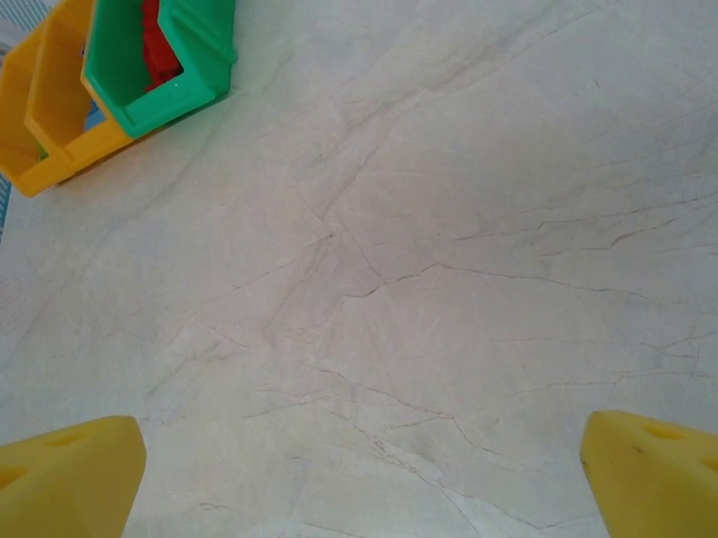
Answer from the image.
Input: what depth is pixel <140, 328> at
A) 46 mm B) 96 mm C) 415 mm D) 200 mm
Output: C
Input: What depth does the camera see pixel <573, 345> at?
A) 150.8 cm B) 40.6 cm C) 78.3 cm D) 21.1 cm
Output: D
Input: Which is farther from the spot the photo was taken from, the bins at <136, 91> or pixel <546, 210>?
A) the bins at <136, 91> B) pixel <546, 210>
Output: A
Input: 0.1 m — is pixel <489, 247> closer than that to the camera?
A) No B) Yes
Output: A
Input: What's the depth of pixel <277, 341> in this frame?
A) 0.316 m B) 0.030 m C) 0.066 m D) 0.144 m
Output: A
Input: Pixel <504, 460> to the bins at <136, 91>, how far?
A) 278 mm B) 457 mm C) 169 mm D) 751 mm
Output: B
